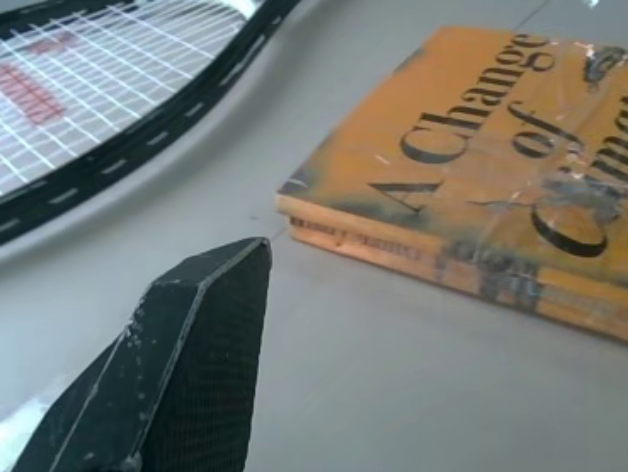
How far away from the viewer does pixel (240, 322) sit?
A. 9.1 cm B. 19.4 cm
A. 9.1 cm
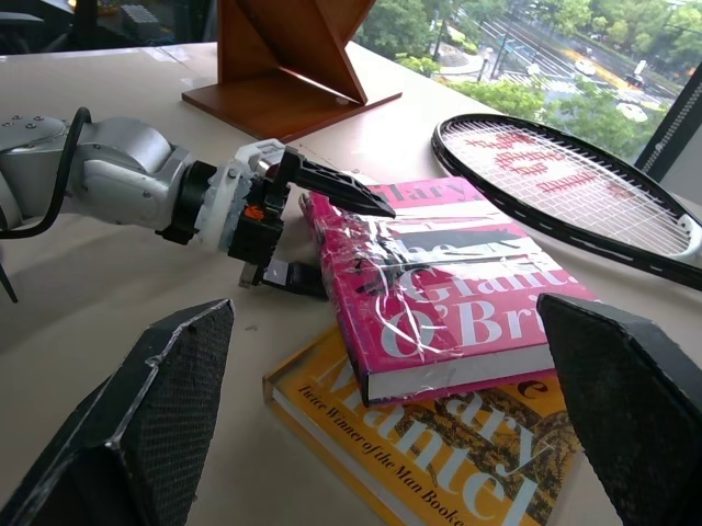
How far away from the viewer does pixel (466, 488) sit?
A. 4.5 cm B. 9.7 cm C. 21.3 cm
C. 21.3 cm
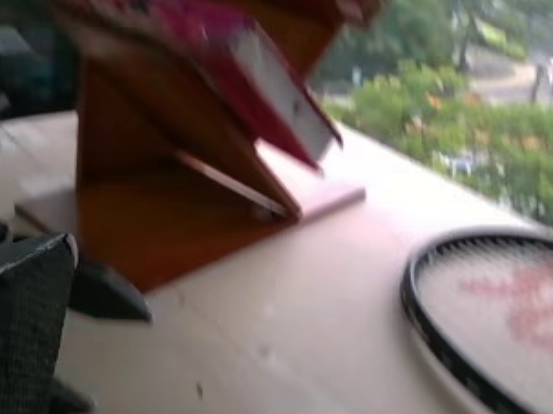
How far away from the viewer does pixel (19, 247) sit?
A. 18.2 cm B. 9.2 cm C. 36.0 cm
B. 9.2 cm
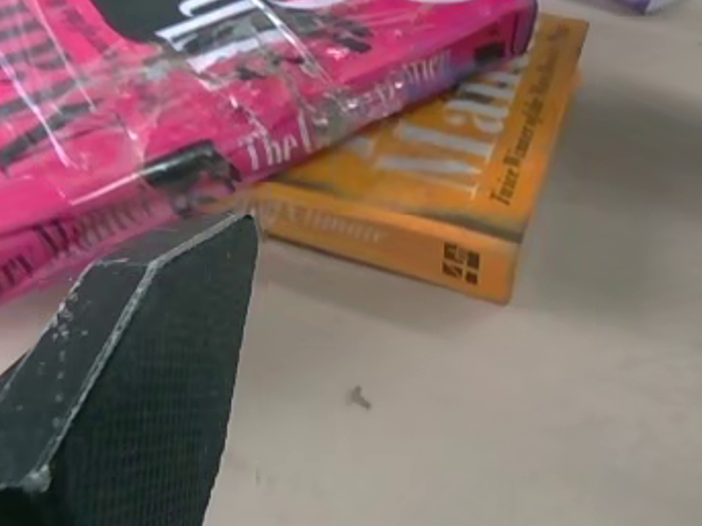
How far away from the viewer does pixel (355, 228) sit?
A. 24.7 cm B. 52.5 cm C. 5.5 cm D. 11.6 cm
A. 24.7 cm
